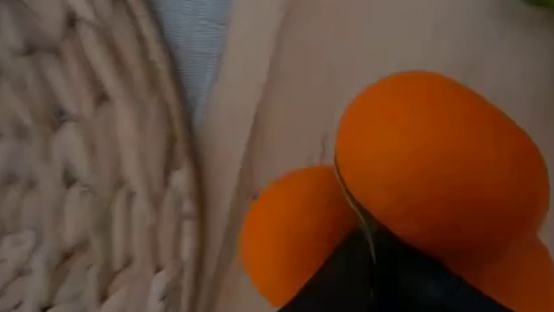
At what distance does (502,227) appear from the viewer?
87 mm

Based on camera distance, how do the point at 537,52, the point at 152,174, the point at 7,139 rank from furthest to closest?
the point at 7,139 > the point at 152,174 > the point at 537,52

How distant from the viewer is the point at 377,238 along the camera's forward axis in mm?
92

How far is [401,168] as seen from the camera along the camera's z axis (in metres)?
0.087

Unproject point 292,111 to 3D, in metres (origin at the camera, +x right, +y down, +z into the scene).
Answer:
(0.007, -0.018, 0.174)

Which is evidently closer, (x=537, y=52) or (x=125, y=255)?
(x=537, y=52)

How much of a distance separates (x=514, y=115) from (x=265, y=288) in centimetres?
10.5

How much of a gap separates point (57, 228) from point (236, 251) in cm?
8.4

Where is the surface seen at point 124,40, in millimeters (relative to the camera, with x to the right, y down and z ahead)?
(-60, -46, 184)

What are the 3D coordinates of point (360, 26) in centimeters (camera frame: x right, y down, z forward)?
(3.1, -4.8, 16.0)

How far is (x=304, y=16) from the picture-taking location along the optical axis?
0.167 meters

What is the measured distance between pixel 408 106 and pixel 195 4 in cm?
12.0

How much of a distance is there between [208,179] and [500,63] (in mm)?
125

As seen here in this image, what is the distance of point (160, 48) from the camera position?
183mm

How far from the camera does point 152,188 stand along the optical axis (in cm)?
18.8

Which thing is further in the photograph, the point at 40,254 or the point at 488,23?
the point at 40,254

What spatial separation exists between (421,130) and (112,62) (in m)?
0.140

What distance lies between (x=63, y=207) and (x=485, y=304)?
0.193 meters

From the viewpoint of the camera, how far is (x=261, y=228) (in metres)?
0.116

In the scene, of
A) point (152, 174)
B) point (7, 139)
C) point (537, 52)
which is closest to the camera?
point (537, 52)

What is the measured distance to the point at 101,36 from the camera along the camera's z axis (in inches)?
7.29

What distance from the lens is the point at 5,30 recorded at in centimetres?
20.2
